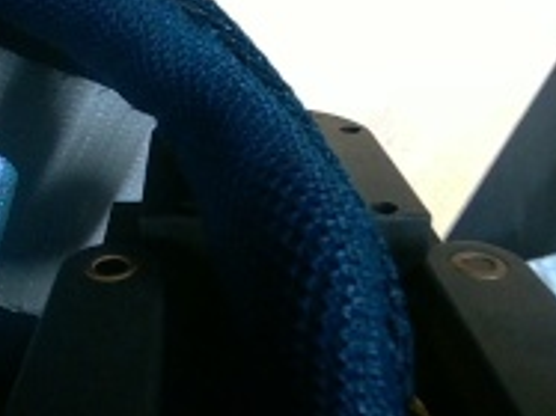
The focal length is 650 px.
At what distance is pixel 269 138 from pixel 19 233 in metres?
0.11

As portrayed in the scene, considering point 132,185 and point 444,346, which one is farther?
point 132,185

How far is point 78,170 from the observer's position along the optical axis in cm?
16.9

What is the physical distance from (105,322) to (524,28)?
183 mm

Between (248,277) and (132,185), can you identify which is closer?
(248,277)

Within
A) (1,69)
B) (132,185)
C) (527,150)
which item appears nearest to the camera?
(1,69)

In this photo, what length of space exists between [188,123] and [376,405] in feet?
0.13

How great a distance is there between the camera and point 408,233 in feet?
0.29

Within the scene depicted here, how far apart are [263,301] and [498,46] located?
0.16 meters

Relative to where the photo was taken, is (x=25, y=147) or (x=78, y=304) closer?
(x=78, y=304)

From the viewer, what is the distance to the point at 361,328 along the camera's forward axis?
74mm

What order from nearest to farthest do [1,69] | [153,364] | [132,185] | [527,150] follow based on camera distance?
[153,364] → [1,69] → [132,185] → [527,150]

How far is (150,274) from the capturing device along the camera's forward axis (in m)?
0.08

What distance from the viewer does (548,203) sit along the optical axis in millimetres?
309

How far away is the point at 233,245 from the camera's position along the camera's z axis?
0.261 ft

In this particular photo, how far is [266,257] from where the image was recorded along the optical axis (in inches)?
3.01

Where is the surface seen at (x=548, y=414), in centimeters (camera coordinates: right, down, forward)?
(2.4, 1.8, 6.1)

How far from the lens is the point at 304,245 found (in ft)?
0.25

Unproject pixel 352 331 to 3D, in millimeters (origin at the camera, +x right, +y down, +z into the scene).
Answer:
(8, 14, 74)

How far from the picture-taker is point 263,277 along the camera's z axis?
77mm

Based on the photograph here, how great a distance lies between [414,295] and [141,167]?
10.7 cm

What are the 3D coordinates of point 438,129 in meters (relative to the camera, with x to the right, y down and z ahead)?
(0.049, -0.025, 0.207)
